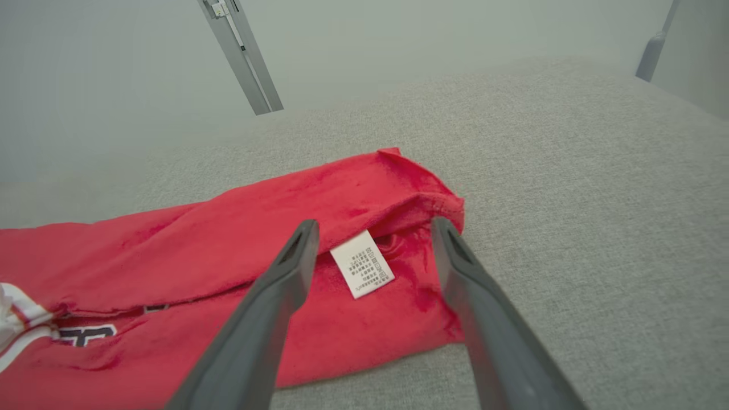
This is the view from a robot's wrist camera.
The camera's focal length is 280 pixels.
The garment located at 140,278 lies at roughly nineteen centimetres from the camera.
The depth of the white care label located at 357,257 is sixteen centimetres.
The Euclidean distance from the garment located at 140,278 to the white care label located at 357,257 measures sixteen centimetres.
